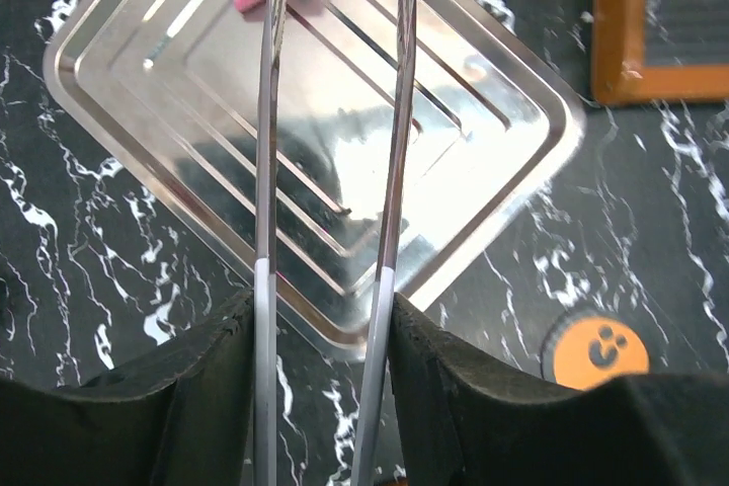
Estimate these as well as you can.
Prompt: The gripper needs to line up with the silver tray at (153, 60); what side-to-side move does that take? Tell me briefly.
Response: About 13.5 centimeters left, I think.

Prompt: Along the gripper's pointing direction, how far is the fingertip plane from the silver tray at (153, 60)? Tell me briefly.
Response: Around 24.7 centimeters forward.

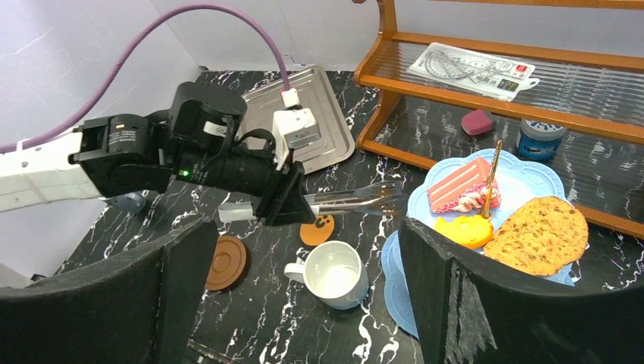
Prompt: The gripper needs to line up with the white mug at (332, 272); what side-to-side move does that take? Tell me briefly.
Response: About 2.5 centimeters right, I think.

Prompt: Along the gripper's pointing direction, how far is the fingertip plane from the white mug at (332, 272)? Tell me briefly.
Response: Around 15.1 centimeters forward.

